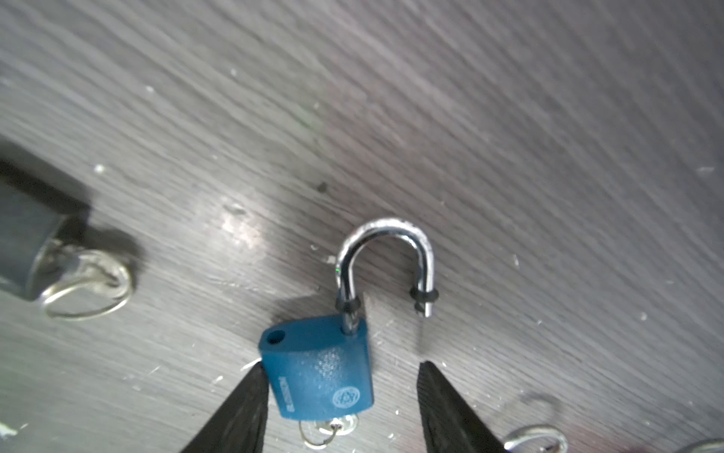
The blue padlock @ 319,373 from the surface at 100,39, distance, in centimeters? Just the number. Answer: 10.3
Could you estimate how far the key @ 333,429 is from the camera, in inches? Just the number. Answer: 4.7
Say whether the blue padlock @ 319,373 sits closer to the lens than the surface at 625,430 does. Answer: Yes.
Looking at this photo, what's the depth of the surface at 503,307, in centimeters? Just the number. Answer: 9.4
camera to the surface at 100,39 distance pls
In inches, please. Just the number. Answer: 2.4
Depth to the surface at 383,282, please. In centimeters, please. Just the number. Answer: 8.9
